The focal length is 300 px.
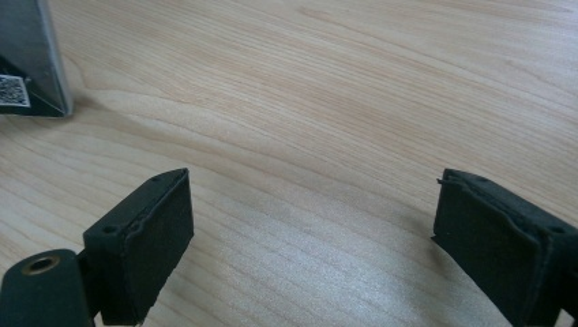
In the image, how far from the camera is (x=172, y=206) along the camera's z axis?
78mm

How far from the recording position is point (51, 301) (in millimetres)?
48

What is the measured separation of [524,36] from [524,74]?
30 millimetres

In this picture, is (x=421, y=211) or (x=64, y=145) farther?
(x=64, y=145)

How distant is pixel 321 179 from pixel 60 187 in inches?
4.43

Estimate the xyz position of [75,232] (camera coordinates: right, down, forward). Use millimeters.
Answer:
(-85, 28, 117)

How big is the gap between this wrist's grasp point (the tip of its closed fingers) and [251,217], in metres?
0.028

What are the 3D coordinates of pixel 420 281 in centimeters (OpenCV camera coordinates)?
(4.6, 4.1, 10.3)

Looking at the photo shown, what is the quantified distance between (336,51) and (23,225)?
0.163m

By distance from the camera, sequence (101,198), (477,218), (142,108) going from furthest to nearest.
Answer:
(142,108)
(101,198)
(477,218)

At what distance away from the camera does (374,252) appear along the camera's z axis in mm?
108

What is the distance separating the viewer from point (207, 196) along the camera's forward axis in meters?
0.122

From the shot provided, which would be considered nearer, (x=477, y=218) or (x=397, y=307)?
(x=477, y=218)

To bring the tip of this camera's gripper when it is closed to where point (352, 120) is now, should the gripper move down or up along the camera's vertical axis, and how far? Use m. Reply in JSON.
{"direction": "up", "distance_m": 0.026}

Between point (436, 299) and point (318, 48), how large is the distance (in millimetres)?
130

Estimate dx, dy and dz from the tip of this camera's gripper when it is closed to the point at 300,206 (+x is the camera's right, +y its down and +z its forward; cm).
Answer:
(-0.4, 1.1, 0.7)

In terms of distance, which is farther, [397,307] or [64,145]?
[64,145]

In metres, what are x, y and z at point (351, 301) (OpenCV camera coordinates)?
(0.021, 0.047, 0.101)

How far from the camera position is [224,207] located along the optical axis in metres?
0.120

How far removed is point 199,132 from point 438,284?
11.5 centimetres

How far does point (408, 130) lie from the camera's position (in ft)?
0.436

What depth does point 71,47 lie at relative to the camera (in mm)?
174

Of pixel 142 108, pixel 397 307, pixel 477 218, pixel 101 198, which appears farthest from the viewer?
pixel 142 108

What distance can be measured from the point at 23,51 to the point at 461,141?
192mm

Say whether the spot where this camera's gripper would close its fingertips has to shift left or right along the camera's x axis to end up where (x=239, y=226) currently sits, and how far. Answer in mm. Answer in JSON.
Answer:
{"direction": "left", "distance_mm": 28}

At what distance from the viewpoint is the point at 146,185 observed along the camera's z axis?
78 mm

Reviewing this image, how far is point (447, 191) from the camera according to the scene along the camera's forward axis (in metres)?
0.083
